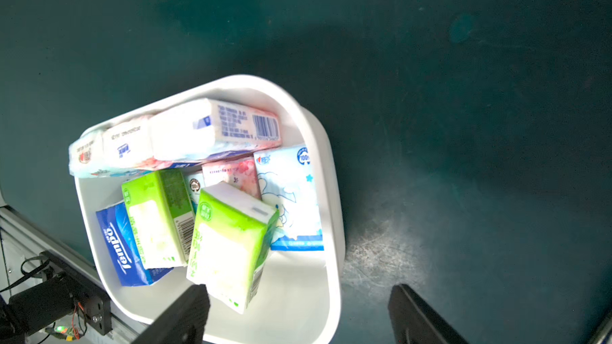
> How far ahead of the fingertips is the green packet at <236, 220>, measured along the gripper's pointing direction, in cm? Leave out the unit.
6.1
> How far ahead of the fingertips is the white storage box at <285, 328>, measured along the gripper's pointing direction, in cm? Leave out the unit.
3.4
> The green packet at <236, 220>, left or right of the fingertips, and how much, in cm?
4.1 to the left
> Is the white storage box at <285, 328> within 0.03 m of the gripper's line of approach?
No
